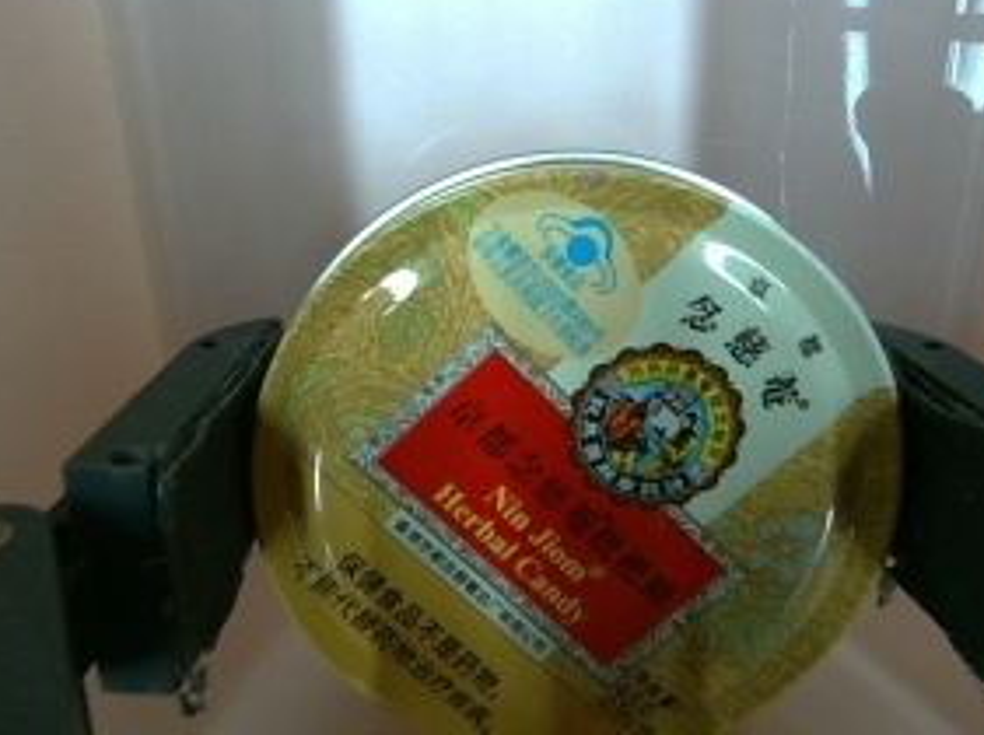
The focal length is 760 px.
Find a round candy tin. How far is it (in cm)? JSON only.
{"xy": [579, 456], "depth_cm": 6.8}
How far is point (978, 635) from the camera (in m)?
0.065
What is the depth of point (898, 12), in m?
0.116
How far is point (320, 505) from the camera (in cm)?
7.0
